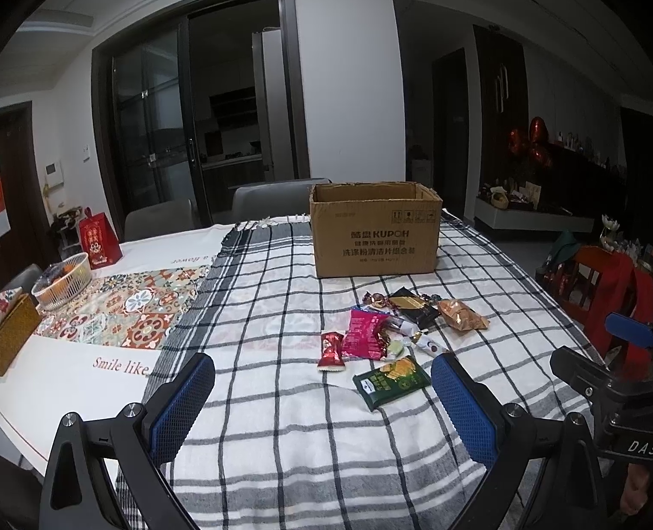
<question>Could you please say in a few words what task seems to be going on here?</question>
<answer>Possibly sorting or packing snack packets.</answer>
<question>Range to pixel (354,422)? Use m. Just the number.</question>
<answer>0.24</answer>
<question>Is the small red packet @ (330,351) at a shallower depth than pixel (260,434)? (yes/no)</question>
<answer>no</answer>
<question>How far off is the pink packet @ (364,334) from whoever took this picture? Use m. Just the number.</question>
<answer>0.33</answer>
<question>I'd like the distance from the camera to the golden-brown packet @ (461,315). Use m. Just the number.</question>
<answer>0.33</answer>
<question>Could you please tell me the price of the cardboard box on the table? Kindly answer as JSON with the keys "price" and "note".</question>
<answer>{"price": null, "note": "The price can't be told from the photo."}</answer>
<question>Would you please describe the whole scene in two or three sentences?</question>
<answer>A table in a home is partly covered with a black and white checked cloth, with a cardboard box and a pile of colourful wrapped packets on it. Dark gripper jaws with blue pads reach in from the bottom of the view. Behind the table are grey chairs, a dark-framed doorway and some red balloons.</answer>
